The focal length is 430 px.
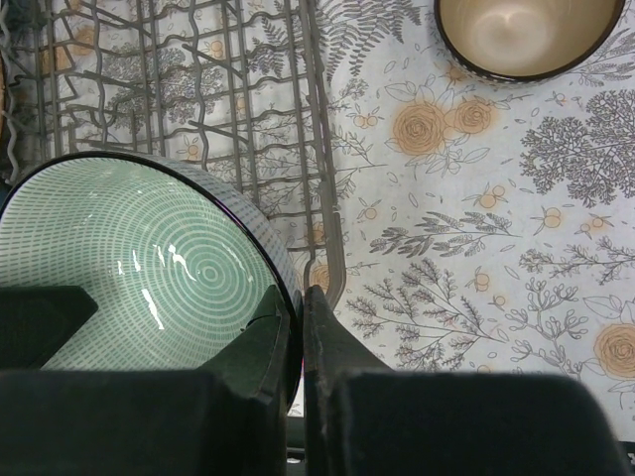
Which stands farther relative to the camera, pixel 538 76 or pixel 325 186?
pixel 325 186

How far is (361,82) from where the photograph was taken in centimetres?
35.7

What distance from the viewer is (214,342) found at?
0.173 meters

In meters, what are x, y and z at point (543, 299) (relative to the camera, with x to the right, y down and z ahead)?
(0.167, 0.046, 0.324)

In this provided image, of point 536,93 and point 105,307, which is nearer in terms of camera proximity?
point 105,307

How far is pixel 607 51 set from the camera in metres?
0.323

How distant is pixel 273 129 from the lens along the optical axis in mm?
369

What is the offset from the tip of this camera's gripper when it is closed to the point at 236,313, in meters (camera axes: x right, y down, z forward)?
(-0.025, 0.010, 0.021)

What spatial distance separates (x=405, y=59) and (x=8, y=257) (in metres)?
0.313

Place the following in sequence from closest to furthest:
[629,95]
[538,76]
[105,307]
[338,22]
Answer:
[105,307], [538,76], [629,95], [338,22]

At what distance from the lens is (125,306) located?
17.2 cm

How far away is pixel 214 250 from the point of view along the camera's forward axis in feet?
0.542

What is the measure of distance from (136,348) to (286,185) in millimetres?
217

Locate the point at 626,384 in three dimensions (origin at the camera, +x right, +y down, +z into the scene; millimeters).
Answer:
(220, 104, 311)

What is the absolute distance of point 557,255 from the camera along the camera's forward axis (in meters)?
0.323

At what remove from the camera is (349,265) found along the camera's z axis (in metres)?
0.352

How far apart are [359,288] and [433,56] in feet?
0.640

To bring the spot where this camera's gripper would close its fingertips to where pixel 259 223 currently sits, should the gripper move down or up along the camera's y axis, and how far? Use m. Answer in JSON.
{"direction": "up", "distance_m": 0.024}

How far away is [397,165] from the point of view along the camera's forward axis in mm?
349

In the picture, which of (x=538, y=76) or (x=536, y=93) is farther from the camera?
(x=536, y=93)

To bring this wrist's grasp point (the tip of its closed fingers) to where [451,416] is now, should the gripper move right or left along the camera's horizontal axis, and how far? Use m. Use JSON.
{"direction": "right", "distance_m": 0.017}

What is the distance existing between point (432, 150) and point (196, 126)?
20.4 cm

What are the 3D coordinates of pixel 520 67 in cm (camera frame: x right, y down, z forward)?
(15.1, -12.7, 32.6)

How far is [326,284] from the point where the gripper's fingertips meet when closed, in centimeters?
20.8

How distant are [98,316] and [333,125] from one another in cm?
25.0

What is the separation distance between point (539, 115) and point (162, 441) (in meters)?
0.365

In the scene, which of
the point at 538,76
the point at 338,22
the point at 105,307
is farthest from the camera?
the point at 338,22
